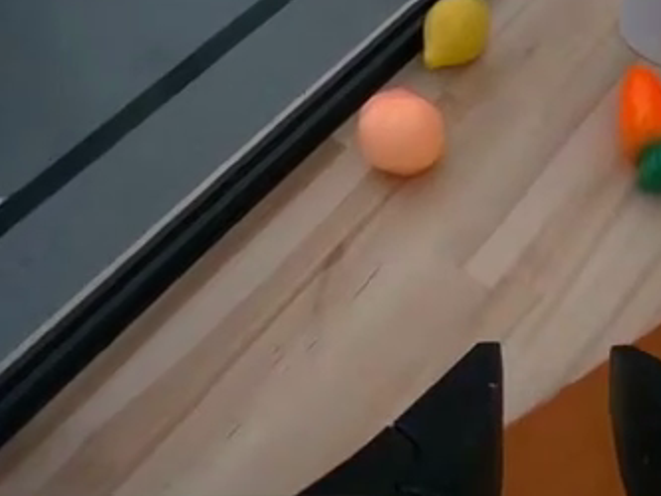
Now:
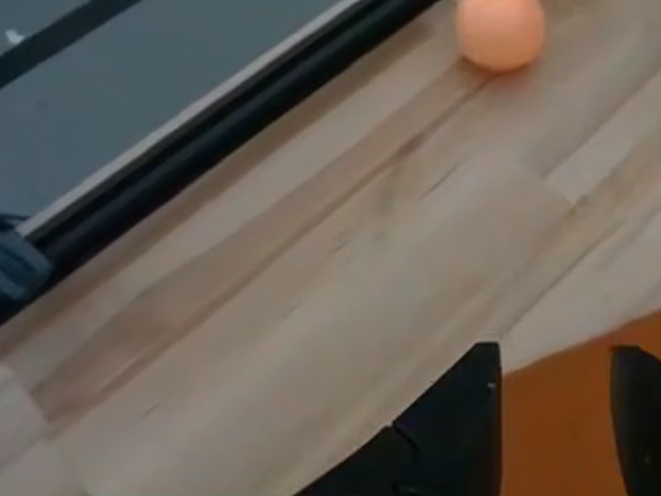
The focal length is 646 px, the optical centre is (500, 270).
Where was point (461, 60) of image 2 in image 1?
[373, 169]
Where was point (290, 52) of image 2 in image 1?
[212, 187]
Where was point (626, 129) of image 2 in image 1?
[535, 208]
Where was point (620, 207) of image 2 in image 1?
[538, 282]
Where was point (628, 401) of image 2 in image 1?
on the gripper
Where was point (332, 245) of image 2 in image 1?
[268, 361]
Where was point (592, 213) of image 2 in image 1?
[512, 292]
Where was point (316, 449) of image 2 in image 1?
out of view
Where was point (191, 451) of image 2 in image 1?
out of view
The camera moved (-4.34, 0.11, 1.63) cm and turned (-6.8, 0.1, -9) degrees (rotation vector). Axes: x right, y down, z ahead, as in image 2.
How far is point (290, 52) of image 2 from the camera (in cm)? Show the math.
Match in image 1: (212, 187)
Lens distortion: small
With the camera's turn undone = (212, 187) rotated by (6.8, -0.1, 9) degrees = (226, 62)
Shift in x = 226 - 290 = -64 px
Pixels from centre = 226 - 500 = -274 px
Depth = (focal length * move right - pixels from centre * move ahead) / shift = (646 * (-4.34) - (-274) * 1.63) / (-64) = (-2803.64 - (-446.62)) / (-64) = -2357.02 / (-64) = 36.8 cm
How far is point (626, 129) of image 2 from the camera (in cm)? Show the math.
Match in image 1: (535, 208)
Lens distortion: small
With the camera's turn undone = (535, 208) rotated by (6.8, -0.1, 9) degrees = (550, 136)
Shift in x = 550 - 626 = -76 px
Pixels from centre = 550 - 500 = 50 px
Depth = (focal length * move right - pixels from centre * move ahead) / shift = (646 * (-4.34) - 50 * 1.63) / (-76) = (-2803.64 - 81.5) / (-76) = -2885.14 / (-76) = 38.0 cm
